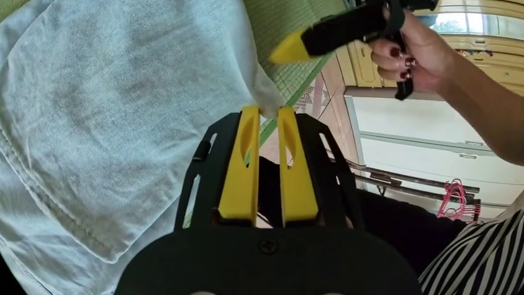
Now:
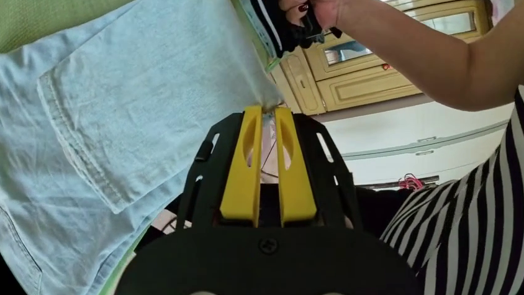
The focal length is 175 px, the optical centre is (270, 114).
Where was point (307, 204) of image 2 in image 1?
on the gripper
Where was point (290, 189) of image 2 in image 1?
on the gripper
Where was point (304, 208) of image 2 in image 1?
on the gripper
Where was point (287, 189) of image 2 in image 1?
on the gripper
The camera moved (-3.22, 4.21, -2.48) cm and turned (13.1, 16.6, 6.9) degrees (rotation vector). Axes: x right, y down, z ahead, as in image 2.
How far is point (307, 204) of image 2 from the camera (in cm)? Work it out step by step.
Same point in image 1: it moves with the camera, so can't triangulate
Depth by eye ~ 6.6 cm
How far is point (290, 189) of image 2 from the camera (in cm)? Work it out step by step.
Same point in image 1: it moves with the camera, so can't triangulate
Depth by eye ~ 7.2 cm
